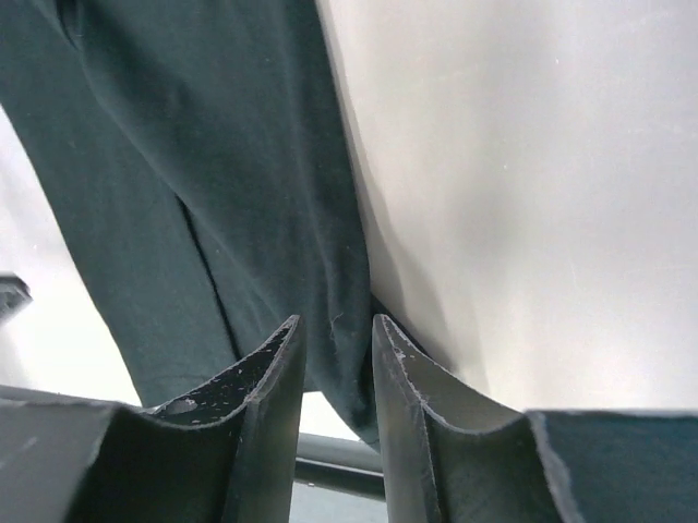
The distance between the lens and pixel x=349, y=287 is 7.9 in.
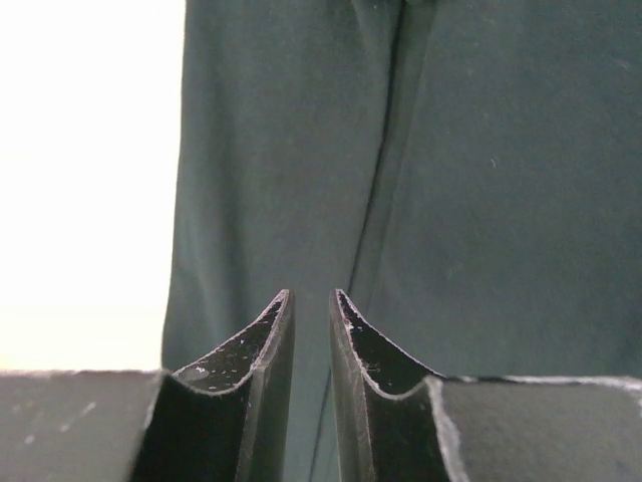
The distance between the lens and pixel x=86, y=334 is 11.1 in.
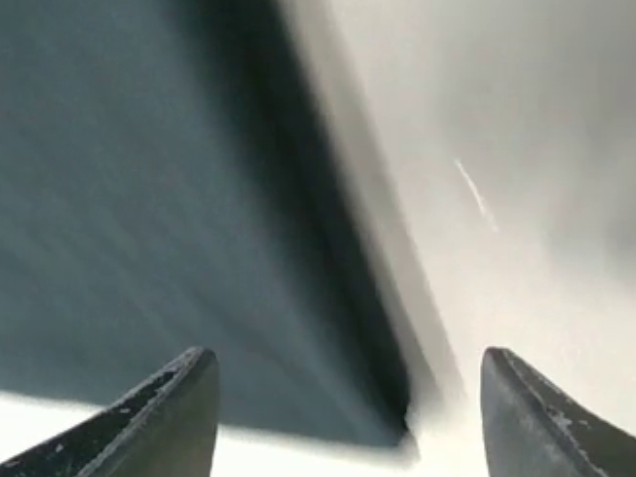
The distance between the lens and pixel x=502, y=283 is 6.8 in.
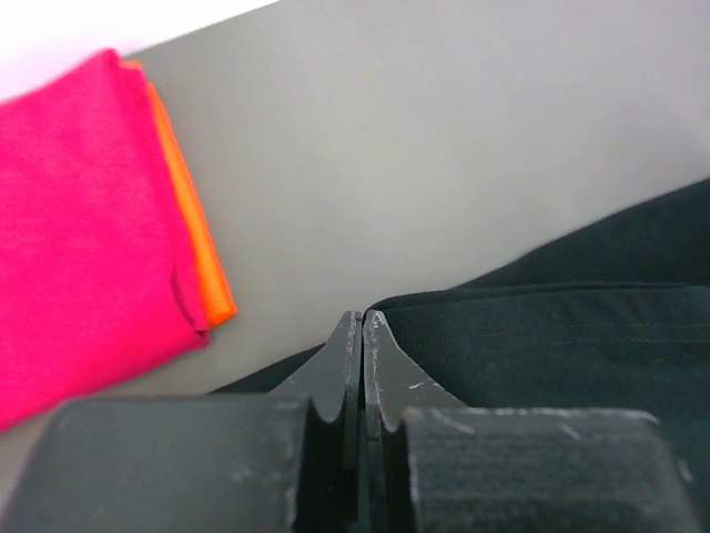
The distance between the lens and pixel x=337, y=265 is 9.7 in.
